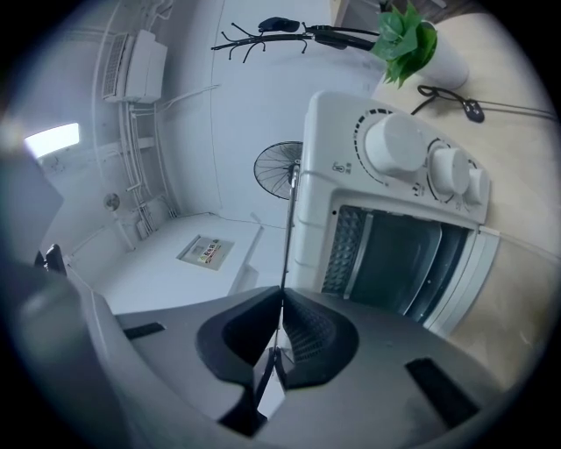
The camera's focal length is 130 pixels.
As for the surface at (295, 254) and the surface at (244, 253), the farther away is the surface at (244, 253).
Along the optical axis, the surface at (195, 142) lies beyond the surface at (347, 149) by 1.41 metres.
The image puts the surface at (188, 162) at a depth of 1.63 metres.
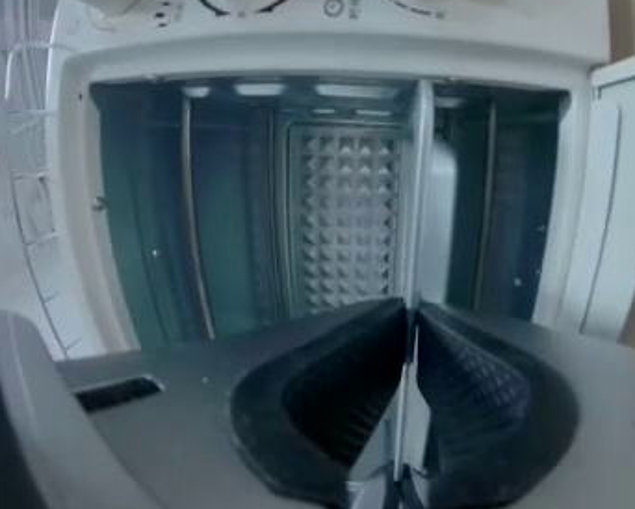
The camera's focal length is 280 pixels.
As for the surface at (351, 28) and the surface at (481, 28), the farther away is the surface at (351, 28).
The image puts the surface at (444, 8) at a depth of 0.06 metres.
